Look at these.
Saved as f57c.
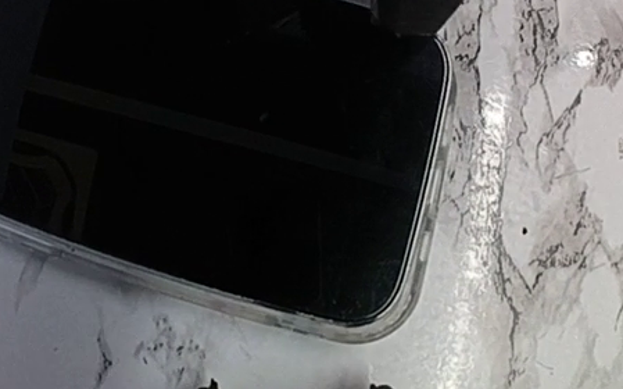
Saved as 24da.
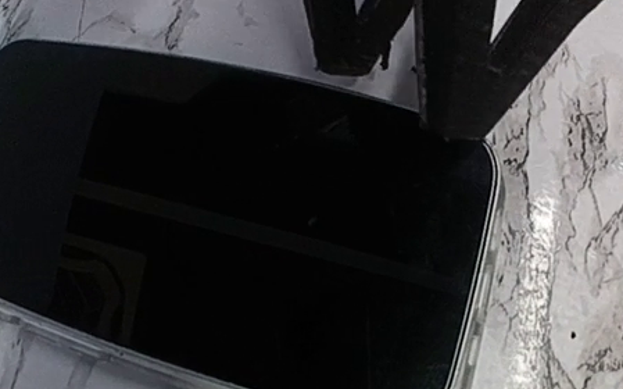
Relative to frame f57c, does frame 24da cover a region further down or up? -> up
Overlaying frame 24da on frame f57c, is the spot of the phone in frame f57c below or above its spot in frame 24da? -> above
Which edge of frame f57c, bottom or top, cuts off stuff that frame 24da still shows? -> top
